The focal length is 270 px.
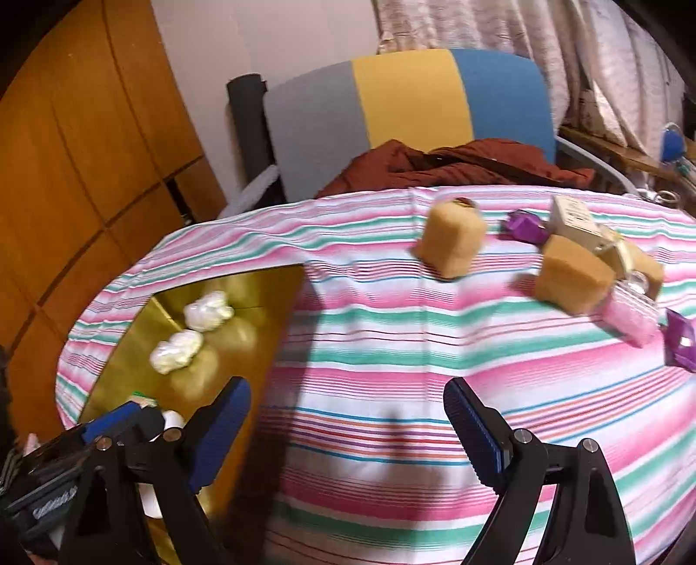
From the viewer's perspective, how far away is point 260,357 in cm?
24.9

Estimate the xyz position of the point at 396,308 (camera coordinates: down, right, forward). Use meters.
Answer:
(0.004, 0.046, 0.243)

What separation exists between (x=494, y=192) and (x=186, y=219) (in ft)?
3.900

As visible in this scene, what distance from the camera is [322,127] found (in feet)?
2.661

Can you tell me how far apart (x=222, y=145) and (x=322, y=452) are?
146.0cm

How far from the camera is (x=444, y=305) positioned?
9.33 inches

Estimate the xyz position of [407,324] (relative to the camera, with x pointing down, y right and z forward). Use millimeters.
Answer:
(18, 52, 226)

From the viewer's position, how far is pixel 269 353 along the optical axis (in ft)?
0.817

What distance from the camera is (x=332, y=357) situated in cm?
22.3

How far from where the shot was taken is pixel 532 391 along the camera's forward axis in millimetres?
152

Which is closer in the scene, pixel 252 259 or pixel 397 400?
pixel 397 400

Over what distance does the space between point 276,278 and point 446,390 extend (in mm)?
208

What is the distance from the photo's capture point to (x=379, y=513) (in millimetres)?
125

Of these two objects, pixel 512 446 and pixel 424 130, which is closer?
pixel 512 446

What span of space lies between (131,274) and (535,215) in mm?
880

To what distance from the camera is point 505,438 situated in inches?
2.61

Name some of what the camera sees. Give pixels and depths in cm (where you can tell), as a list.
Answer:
- tray (244, 287): 28.6 cm
- dark red cloth (457, 165): 47.8 cm
- pale cardboard box (574, 222)
- tan foam blocks (453, 239): 22.6 cm
